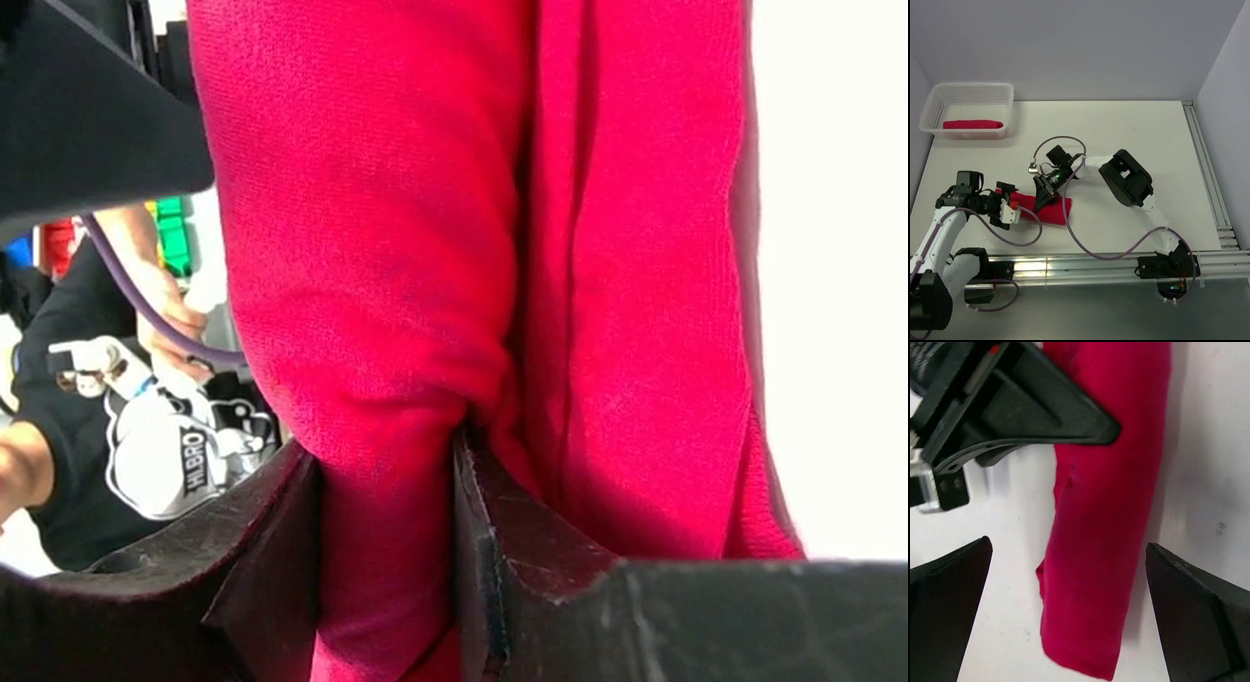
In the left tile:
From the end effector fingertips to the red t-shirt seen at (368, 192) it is 6.2 cm.
